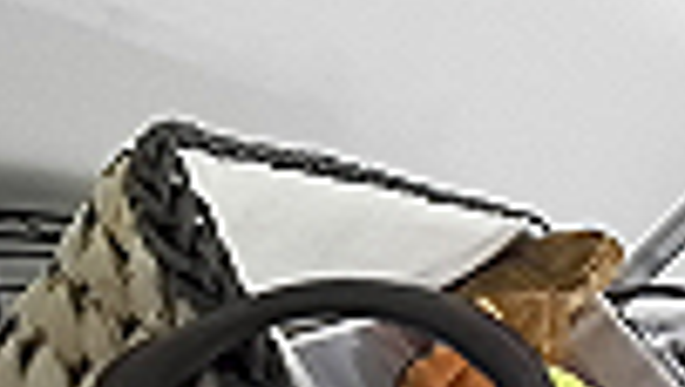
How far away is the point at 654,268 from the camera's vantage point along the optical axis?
6.295 ft

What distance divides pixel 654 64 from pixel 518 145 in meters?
0.275

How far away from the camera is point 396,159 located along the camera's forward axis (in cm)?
74.4

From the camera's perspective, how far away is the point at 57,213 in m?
0.520

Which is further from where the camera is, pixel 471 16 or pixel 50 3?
pixel 471 16

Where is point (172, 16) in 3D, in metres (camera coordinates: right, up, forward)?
(-0.126, 0.132, 0.464)

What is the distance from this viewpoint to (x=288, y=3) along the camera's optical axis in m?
0.506

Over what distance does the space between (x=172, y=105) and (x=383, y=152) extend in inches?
10.91

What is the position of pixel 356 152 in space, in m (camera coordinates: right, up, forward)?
(0.017, 0.047, 0.694)

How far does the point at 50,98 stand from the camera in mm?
463

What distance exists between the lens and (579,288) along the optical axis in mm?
416

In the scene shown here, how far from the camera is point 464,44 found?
65.0 cm

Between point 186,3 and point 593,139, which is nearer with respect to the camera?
point 186,3

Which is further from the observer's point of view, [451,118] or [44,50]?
[451,118]

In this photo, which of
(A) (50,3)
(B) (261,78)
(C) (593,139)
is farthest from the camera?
(C) (593,139)

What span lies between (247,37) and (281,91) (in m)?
0.073

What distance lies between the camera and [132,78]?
0.484 metres

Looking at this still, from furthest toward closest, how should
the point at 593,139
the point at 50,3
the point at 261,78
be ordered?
1. the point at 593,139
2. the point at 261,78
3. the point at 50,3

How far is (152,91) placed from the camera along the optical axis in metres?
0.502

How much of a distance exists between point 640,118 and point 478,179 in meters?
0.384

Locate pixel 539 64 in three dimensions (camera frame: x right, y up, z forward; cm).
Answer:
(25.2, 16.5, 75.1)

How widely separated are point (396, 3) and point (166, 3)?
214 millimetres

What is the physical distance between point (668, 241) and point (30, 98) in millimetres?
1808
